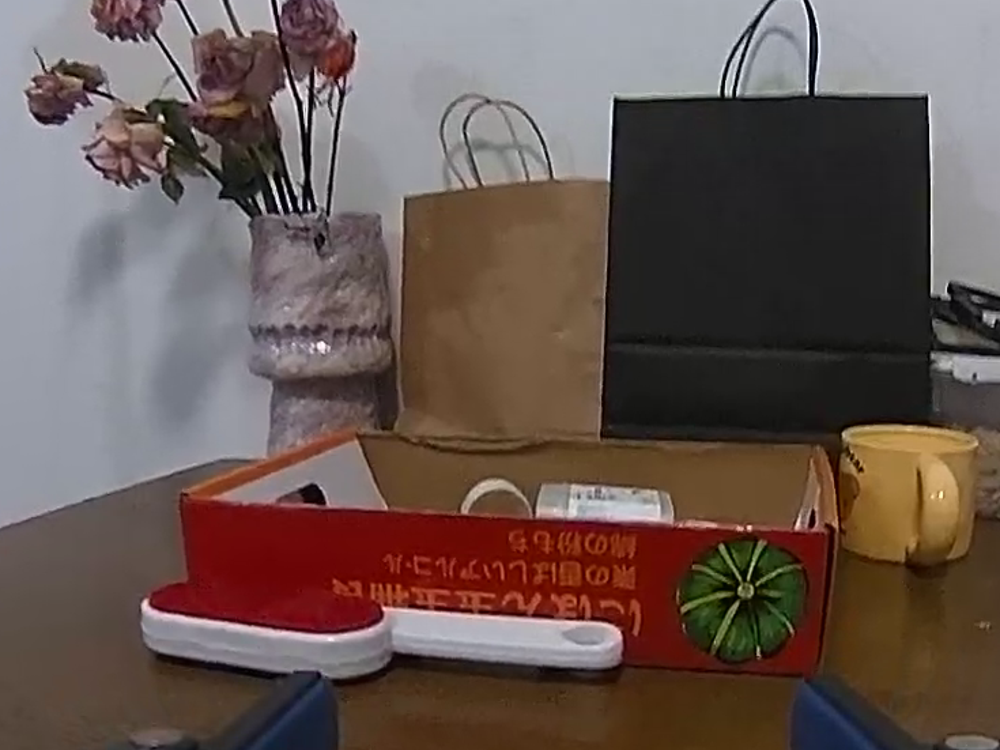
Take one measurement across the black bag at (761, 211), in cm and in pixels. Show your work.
Real size: about 24.9 cm
Edges: (609, 210), (927, 214)
Size in the image = sqrt((927 - 609)^2 + (214 - 210)^2) = 318 px
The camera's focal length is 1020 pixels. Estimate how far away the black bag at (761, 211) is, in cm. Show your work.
Depth = focal length * real size / size in the image = 1020 * 24.9 / 318 = 79.9 cm
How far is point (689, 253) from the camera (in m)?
0.78
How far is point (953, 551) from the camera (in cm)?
62.6
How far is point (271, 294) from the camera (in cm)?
87.0
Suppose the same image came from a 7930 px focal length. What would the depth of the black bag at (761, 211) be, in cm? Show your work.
Depth = focal length * real size / size in the image = 7930 * 24.9 / 318 = 620.9 cm
